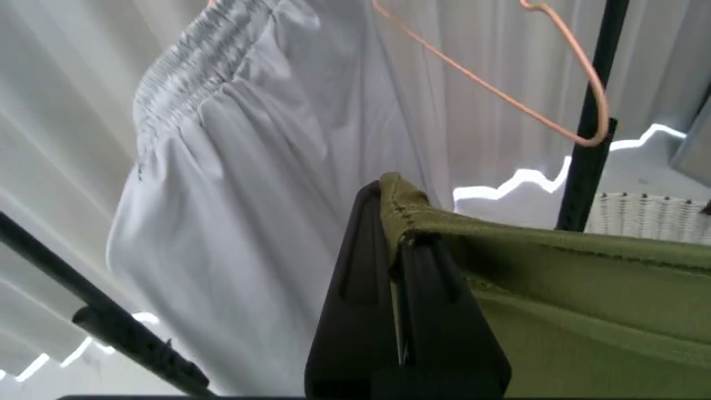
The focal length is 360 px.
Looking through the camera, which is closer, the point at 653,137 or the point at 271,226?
the point at 271,226

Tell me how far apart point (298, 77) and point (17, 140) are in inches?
37.21

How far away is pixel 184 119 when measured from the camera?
26.4 cm

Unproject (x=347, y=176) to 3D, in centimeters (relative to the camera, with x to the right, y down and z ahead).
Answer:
(-0.7, -3.1, 45.0)

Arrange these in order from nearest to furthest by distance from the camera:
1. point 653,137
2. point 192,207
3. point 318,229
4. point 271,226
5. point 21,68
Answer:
point 192,207 < point 271,226 < point 318,229 < point 21,68 < point 653,137

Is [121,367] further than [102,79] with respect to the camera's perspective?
Yes

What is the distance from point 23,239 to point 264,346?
303mm

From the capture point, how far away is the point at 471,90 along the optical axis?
111.3 centimetres

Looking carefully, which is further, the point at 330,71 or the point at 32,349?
the point at 32,349

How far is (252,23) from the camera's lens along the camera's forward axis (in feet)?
0.989

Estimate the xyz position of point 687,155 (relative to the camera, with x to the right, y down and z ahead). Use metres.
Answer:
(1.243, -0.171, 1.324)

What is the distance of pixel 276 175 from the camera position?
0.326m

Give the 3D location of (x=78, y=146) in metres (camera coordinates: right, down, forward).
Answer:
(-0.713, -0.142, 0.926)

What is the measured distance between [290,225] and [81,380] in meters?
1.384

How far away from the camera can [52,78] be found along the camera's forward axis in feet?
2.713

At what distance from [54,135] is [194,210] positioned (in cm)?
89.4

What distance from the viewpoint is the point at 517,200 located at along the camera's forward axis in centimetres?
137.4

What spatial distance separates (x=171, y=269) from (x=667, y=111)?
5.972 ft

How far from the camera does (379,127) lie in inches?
20.57

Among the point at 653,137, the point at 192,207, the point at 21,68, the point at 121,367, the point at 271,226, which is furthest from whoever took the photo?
the point at 653,137

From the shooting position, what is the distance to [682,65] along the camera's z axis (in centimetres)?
126.1

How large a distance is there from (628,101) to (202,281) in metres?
1.575

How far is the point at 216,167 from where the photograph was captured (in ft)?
0.902
